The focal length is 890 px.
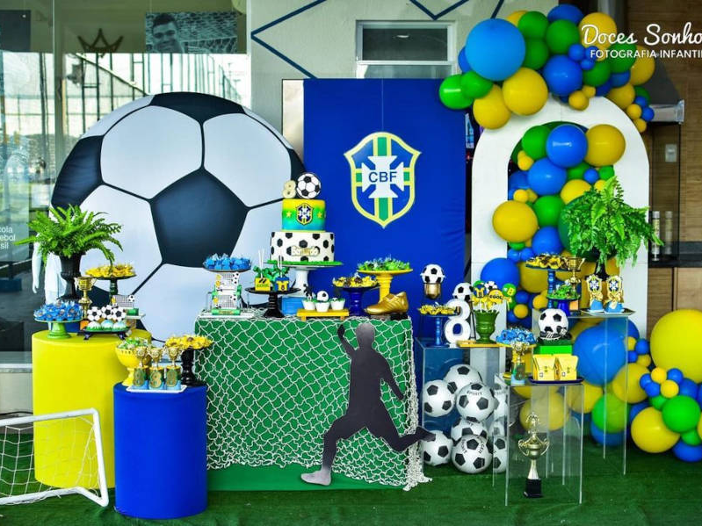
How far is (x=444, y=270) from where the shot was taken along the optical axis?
6638mm

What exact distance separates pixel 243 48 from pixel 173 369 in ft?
11.5

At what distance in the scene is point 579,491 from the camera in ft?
16.6

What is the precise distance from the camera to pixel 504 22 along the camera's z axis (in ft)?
19.7

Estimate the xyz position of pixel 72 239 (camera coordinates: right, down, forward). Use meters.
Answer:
(-1.69, -0.14, 5.41)

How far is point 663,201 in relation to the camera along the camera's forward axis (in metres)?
8.11

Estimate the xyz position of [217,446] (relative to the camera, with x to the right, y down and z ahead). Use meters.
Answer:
(-0.79, 1.09, 5.28)

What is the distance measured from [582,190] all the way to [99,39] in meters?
4.01

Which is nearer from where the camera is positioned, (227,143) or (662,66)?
(227,143)

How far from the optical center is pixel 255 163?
6.34m

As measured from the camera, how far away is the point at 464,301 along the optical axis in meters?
5.82

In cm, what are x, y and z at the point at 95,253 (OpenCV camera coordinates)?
(-180, -7, 626)

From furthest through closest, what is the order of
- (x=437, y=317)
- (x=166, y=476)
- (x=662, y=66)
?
1. (x=662, y=66)
2. (x=437, y=317)
3. (x=166, y=476)

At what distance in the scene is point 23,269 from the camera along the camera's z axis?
7269 mm

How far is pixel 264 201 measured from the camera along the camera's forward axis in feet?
20.7

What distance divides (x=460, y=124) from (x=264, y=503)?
10.4 feet

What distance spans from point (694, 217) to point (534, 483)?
423 centimetres

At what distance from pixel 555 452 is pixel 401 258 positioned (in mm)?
1966

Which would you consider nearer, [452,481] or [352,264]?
[452,481]

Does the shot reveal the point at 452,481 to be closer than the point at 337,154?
Yes

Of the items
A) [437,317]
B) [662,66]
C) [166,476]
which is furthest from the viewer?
[662,66]

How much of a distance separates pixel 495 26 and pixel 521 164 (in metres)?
1.02

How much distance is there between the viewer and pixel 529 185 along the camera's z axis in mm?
6424
